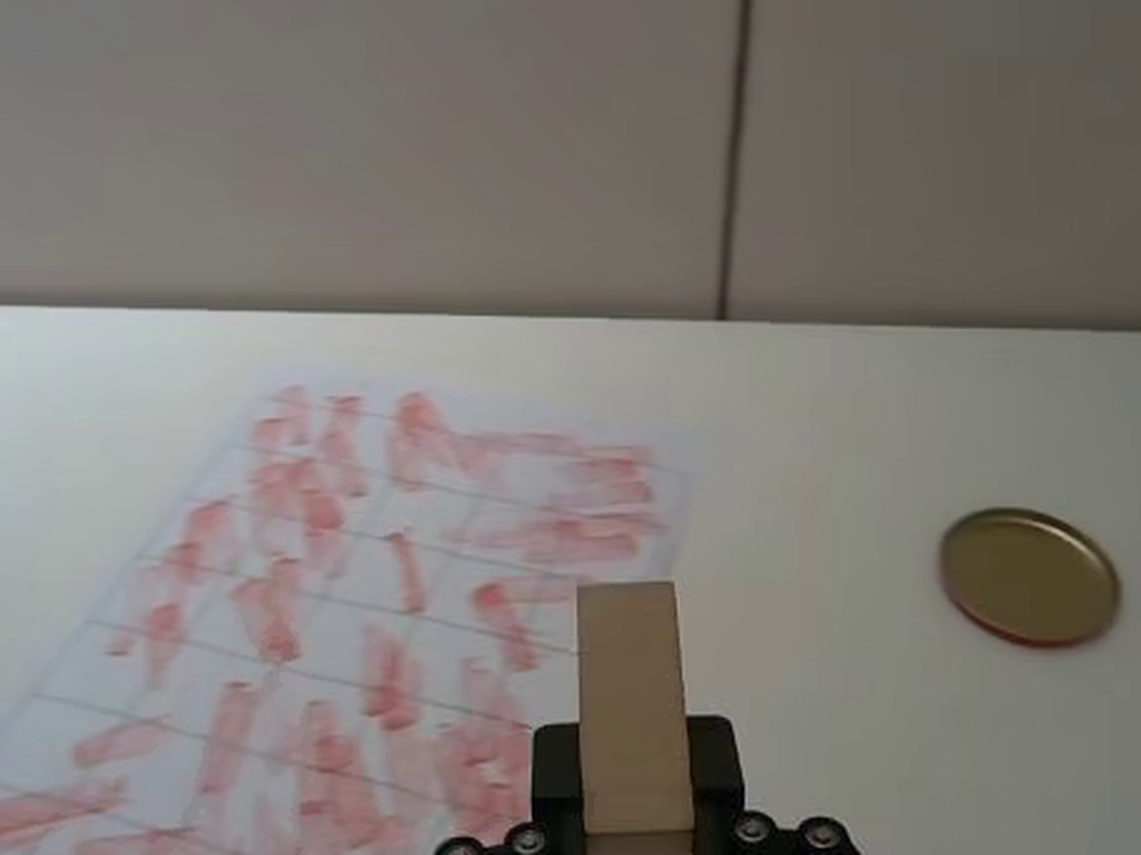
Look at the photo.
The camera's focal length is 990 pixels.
Prompt: I'd like to know the width of the disc. Give it in cm. Tell me briefly.
Response: Looks like 6.9 cm.

Prompt: Guess how far the disc is from the lens. Give it in cm. Tell me briefly.
Response: 37.7 cm.

Prompt: Which is farther from the spot the photo was taken from, the stamp or the paper? Tell me briefly.
Response: The paper is deeper.

